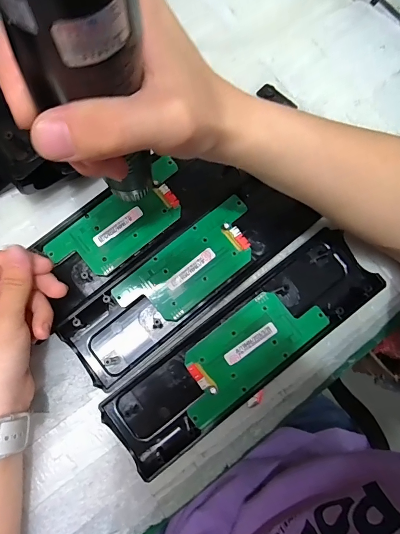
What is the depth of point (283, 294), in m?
0.28
